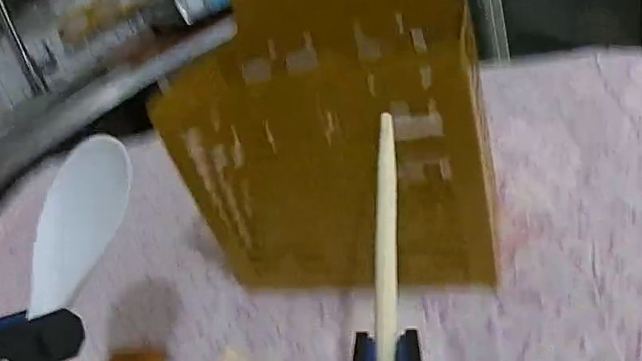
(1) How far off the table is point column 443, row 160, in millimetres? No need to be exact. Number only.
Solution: 77
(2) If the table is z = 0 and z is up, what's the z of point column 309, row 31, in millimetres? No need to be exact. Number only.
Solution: 121
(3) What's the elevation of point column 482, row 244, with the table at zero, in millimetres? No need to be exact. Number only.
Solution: 27
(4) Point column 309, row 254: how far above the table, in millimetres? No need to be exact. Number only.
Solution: 27
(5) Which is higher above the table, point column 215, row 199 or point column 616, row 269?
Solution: point column 215, row 199
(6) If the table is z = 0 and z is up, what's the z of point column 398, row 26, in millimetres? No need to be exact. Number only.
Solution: 113
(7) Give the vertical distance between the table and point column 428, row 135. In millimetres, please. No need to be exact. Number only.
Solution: 90
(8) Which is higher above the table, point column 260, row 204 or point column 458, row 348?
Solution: point column 260, row 204
